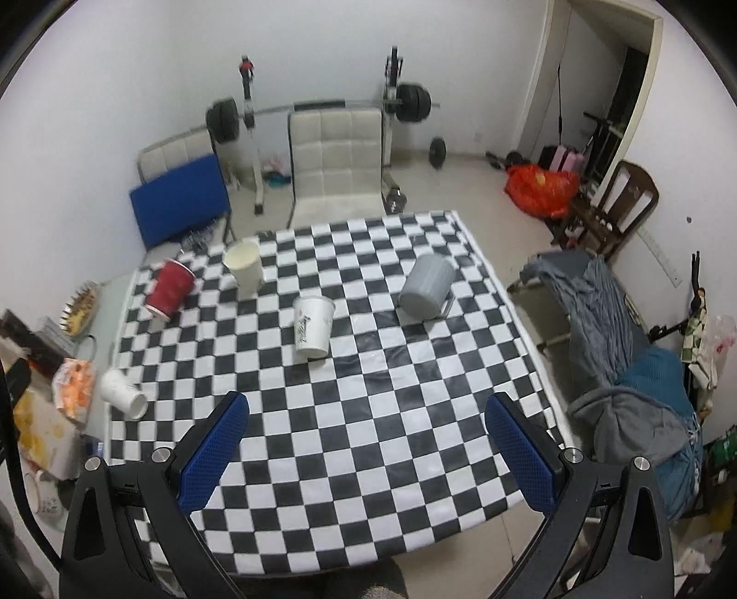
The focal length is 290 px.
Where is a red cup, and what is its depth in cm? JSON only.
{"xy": [170, 288], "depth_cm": 48.5}
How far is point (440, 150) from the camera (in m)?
2.175
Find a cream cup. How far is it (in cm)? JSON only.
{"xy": [244, 268], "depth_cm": 49.7}
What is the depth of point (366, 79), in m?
1.634
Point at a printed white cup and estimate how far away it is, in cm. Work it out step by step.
Location: (313, 328)
Edges: (314, 294), (314, 359)
Span in pixels = 359 − 294 = 65 px
Physical span ≈ 10.8 cm
Distance = focal length × physical span ÷ span in pixels = 290 × 10.8 ÷ 65 = 48.2 cm
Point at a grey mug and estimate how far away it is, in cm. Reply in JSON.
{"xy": [427, 286], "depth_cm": 48.4}
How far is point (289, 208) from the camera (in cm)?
186.1
